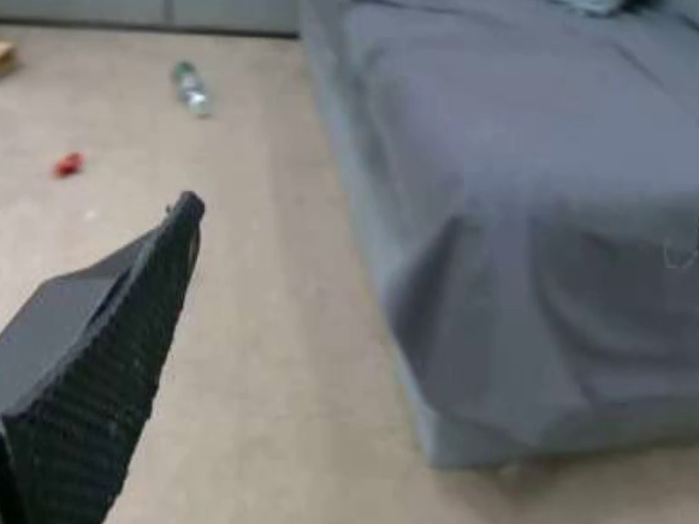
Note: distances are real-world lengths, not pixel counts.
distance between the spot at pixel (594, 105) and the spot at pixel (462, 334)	295 mm.
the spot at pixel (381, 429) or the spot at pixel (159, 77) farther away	The spot at pixel (159, 77).
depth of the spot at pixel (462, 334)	504 mm.
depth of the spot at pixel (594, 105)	646 mm.
